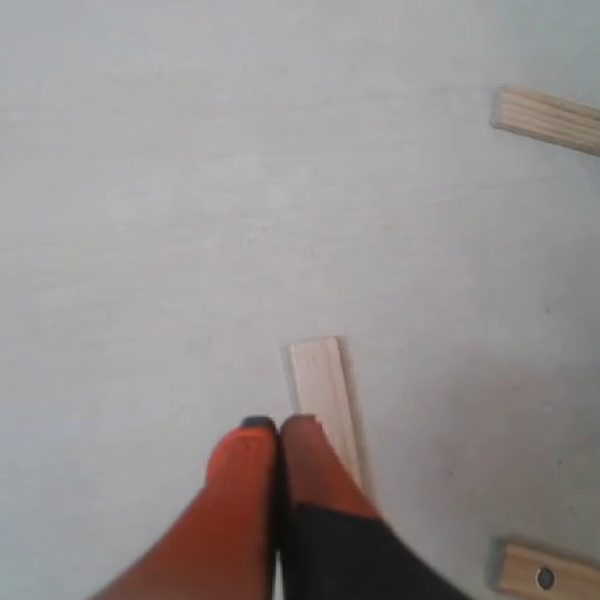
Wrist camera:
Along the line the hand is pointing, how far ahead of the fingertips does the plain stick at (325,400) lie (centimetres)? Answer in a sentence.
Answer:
The remaining forward travel before the fingers are even with the plain stick at (325,400) is 11.5 centimetres.
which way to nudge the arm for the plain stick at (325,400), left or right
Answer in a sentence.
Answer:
Relative to my fingers, the plain stick at (325,400) is on my right.
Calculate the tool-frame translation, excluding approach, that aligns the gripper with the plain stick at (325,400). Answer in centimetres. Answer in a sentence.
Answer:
To center the plain stick at (325,400) on the tool axis, the gripper moves 1.8 centimetres to the right and 5.4 centimetres down.
